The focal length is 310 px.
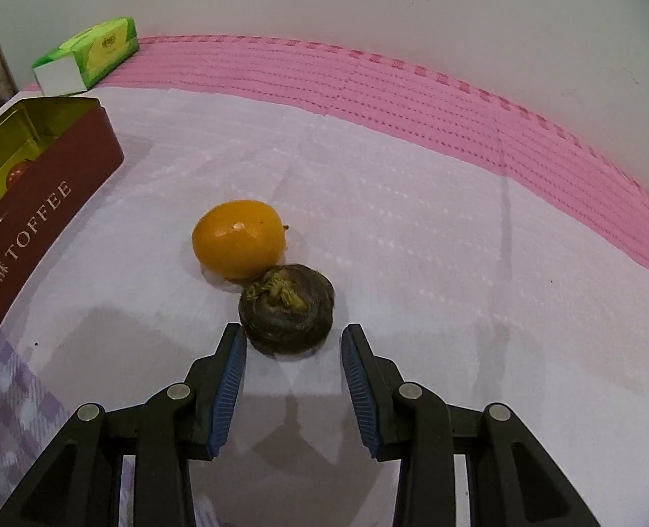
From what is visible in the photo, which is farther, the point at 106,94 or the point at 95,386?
the point at 106,94

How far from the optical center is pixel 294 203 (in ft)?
0.558

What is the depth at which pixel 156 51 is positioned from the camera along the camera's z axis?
304mm

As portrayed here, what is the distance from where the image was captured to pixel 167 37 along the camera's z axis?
33.0 cm

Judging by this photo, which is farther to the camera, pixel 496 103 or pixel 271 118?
pixel 496 103

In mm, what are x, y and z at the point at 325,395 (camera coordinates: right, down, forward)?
(1, 54, 119)

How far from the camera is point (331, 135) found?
207mm

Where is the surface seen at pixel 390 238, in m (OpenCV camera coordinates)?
(0.035, -0.013, 0.163)

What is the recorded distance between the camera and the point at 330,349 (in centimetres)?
12.9

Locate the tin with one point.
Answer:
[18, 233]

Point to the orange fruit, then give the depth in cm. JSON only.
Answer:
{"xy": [240, 239], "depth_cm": 11.8}

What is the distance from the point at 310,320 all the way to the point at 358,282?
0.142 feet

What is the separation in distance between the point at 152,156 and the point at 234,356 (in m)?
0.165

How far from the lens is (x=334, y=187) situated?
0.179m

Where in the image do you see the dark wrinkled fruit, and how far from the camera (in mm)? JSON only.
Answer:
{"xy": [285, 309], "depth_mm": 111}

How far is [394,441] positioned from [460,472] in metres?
0.074

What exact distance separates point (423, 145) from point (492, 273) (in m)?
0.109

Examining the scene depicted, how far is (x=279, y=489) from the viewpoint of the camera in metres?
0.096

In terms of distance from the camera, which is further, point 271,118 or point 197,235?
point 271,118

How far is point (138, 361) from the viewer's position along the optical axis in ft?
0.377
